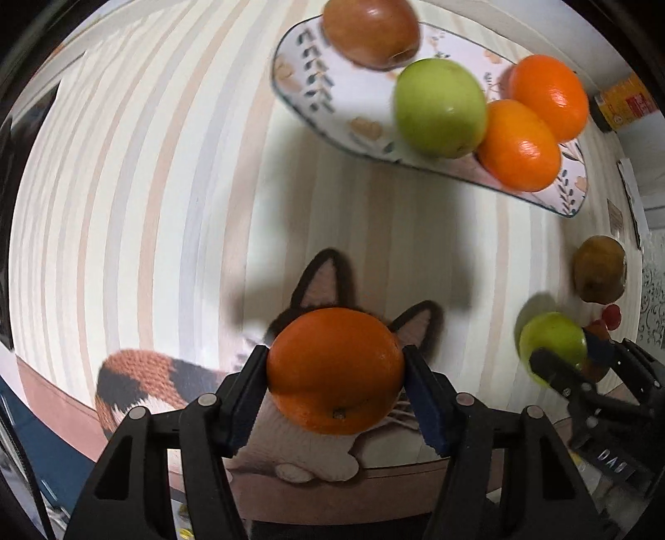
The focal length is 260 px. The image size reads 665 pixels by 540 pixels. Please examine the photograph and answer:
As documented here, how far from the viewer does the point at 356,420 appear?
0.288 feet

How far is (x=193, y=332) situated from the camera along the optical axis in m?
0.135

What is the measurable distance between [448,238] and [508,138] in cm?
7.4

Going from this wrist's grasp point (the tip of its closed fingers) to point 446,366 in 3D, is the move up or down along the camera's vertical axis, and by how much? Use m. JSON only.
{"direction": "down", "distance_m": 0.021}

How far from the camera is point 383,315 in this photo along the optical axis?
145 millimetres

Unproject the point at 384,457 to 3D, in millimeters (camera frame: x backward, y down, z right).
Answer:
(-148, 125, 36)

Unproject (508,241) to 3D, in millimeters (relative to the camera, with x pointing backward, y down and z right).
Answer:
(-152, -30, 125)

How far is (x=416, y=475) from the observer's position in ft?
0.494

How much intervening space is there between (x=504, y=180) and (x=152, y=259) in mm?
223

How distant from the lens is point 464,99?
0.289 ft

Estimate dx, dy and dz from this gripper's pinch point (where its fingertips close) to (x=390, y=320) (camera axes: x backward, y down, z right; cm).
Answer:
(-1.5, -1.2, 3.3)

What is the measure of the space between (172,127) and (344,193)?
0.134 m

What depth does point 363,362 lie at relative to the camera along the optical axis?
0.281ft

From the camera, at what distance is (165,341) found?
0.437 feet

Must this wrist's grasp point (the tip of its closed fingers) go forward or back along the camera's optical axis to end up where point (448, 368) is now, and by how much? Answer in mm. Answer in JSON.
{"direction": "forward", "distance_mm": 19}

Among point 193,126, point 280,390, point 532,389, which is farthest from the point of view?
point 532,389

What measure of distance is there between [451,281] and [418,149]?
0.082 m

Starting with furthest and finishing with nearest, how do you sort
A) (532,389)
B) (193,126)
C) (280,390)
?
1. (532,389)
2. (193,126)
3. (280,390)

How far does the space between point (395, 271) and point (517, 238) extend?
104 millimetres

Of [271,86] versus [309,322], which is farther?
[271,86]

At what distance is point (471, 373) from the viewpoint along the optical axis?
151 mm

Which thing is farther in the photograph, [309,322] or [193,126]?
[193,126]

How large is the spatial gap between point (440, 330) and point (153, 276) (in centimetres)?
18.4

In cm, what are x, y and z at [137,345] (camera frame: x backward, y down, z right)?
(-13.1, 4.3, -13.3)

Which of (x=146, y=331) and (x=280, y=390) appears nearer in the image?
(x=280, y=390)

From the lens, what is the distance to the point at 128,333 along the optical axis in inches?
5.12

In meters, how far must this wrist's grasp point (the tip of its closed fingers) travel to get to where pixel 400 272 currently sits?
0.058
